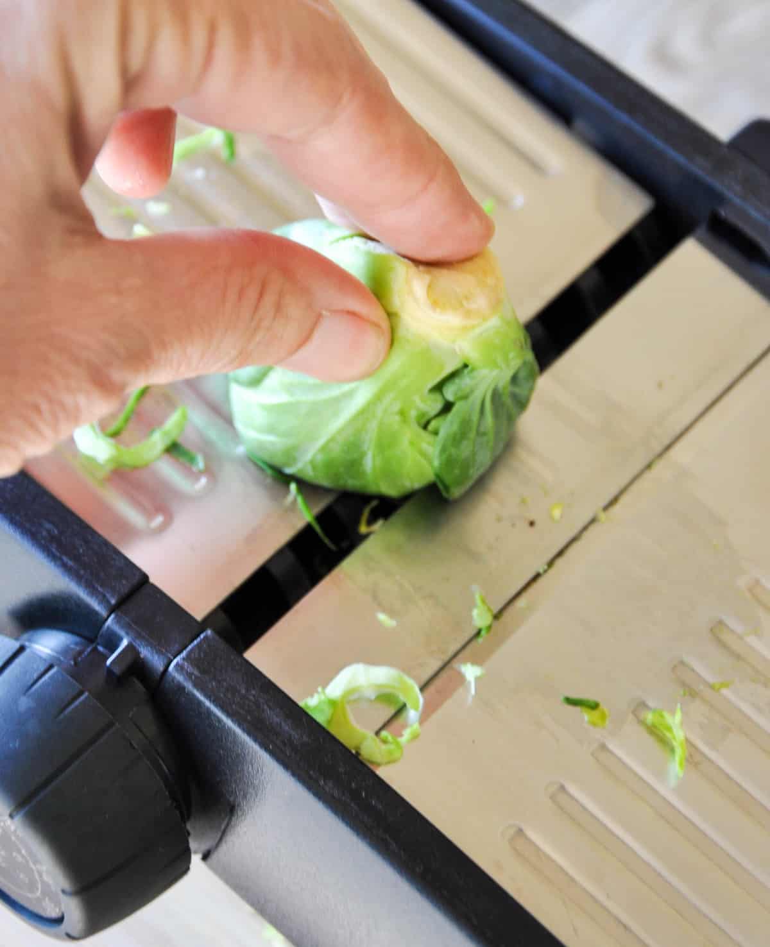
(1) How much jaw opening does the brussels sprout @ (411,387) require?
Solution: 4.4cm.
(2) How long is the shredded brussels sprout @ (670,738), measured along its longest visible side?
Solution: 1.0cm.
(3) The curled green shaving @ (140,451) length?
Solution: 2.0cm.
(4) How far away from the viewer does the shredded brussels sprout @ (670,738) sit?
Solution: 23.3cm.
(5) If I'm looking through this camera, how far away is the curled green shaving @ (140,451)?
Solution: 24.8cm.
